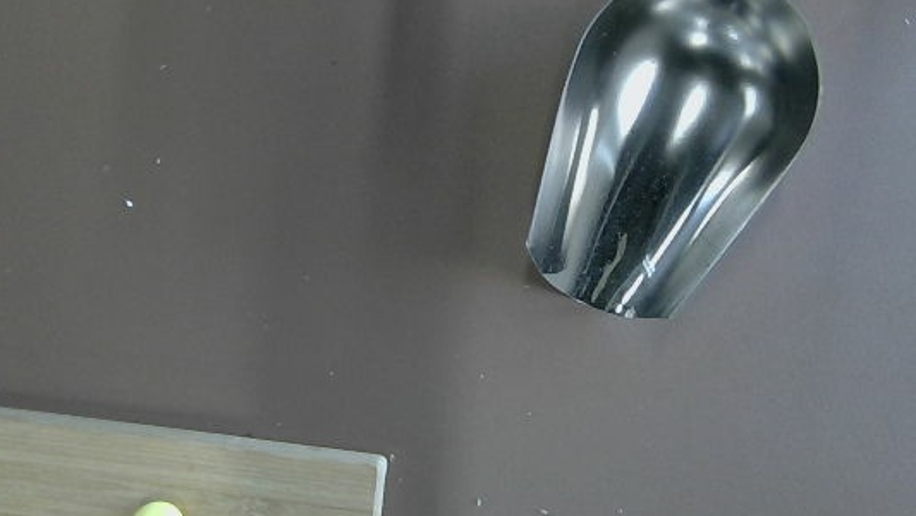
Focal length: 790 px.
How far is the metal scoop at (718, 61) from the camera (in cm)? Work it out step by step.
Physical size ≈ 9.2 cm
Edge pixels: (594, 20), (819, 95)
Apparent size = √((819 − 594)² + (95 − 20)²) = 237 px
Distance = focal length × physical size / apparent size = 790 × 9.2 / 237 = 30.7 cm
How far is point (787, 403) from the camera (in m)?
0.349
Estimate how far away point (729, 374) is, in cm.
35.0
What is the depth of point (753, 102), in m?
0.321
